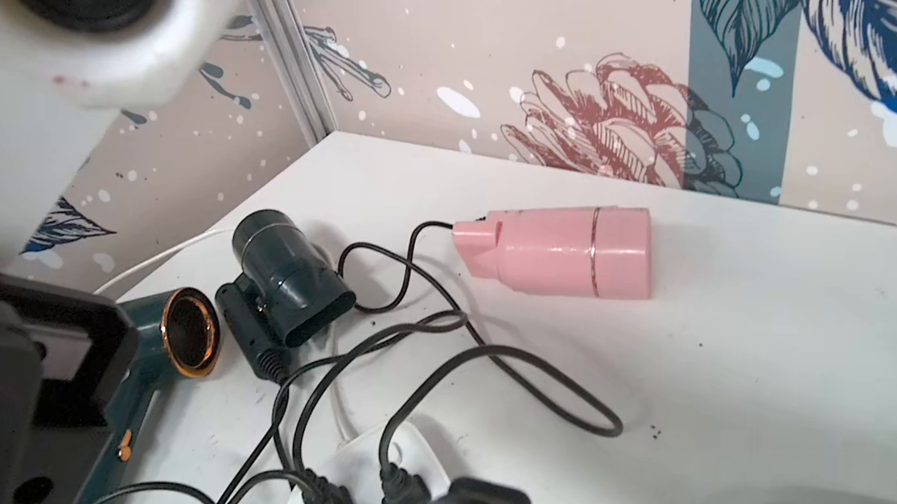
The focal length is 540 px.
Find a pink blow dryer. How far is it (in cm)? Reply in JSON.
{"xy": [552, 251], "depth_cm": 42.4}
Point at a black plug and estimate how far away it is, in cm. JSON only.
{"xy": [407, 492], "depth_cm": 31.3}
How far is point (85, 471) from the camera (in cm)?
11.5
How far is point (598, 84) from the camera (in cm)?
55.8
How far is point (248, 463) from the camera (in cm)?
39.7
